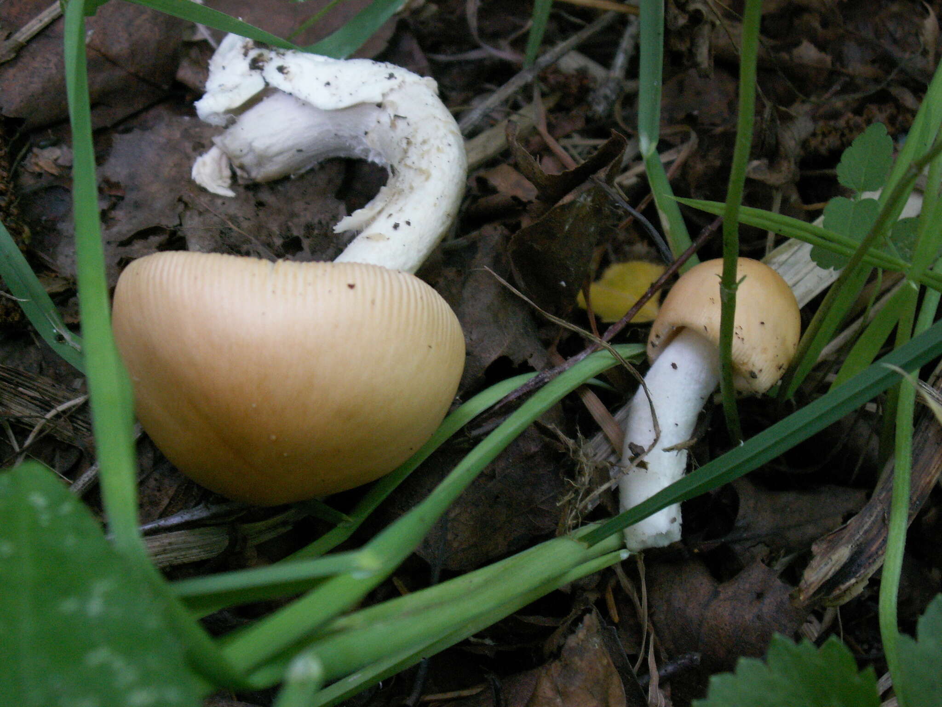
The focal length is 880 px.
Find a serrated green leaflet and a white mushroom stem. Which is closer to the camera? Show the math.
Serrated green leaflet: pixel (867, 160), depth ≈ 15.1 cm
White mushroom stem: pixel (331, 129), depth ≈ 18.5 cm
Comparison: 15.1 < 18.5
Closer to the camera: serrated green leaflet
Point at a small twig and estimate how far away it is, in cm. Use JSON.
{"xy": [616, 326], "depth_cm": 17.5}
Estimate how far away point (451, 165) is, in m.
0.175
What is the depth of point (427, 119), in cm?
17.5
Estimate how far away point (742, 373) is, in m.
0.160
